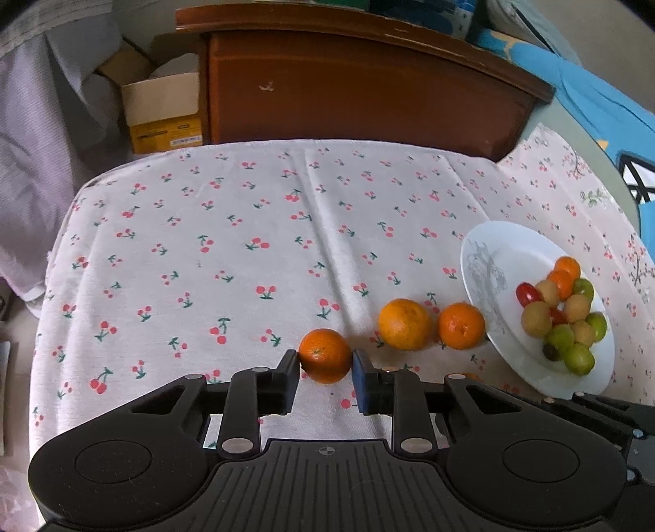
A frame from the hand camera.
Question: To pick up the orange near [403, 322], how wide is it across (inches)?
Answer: 1.3 inches.

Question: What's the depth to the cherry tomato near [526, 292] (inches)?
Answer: 8.8 inches.

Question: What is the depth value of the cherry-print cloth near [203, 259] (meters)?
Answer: 0.216 meters.

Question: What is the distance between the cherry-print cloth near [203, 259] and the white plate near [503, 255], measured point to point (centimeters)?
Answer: 27.4 centimeters.

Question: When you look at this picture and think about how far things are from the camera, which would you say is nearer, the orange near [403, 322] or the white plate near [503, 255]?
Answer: The orange.

